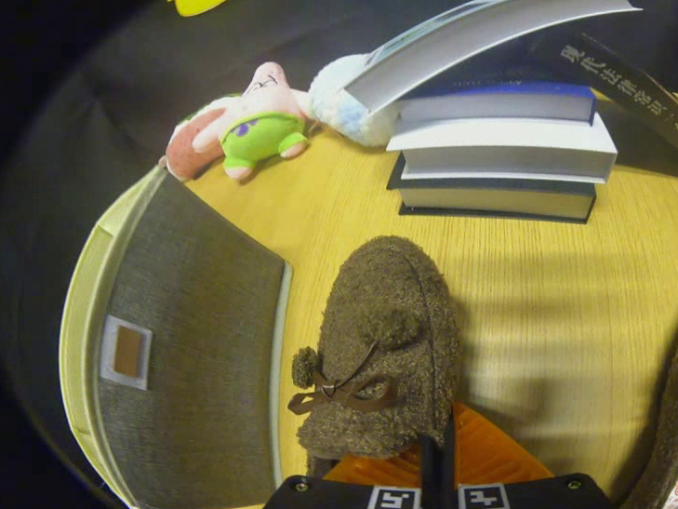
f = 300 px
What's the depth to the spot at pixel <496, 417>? 5.9 inches
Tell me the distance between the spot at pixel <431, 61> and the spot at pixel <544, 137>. 4.0 inches
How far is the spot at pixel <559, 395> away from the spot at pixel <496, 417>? 1.8 inches
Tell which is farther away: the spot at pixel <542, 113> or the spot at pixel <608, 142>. the spot at pixel <542, 113>
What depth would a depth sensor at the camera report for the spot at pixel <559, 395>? 5.3 inches
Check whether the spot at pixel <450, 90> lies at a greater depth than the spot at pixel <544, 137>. yes
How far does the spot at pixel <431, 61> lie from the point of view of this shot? 6.4 inches
